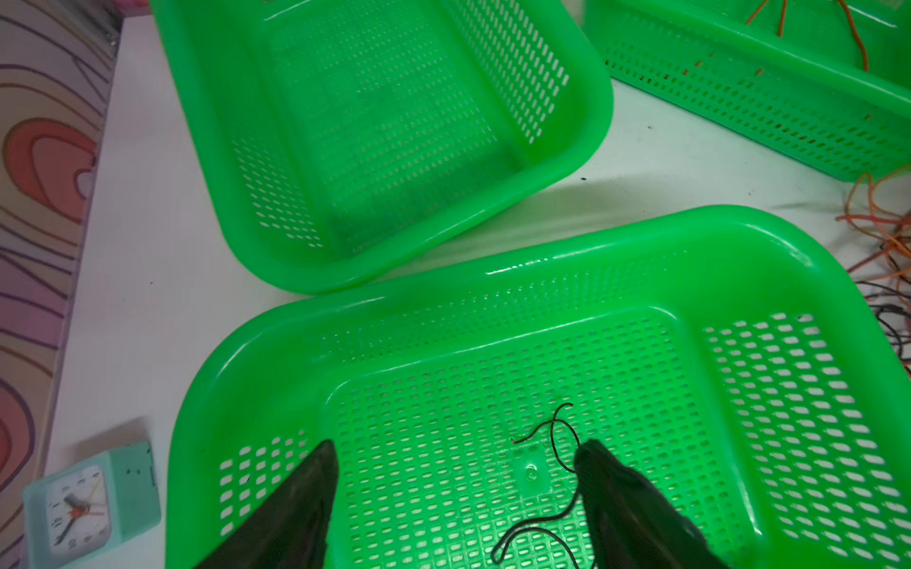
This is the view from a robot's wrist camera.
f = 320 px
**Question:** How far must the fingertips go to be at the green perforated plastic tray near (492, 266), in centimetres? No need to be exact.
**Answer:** 11 cm

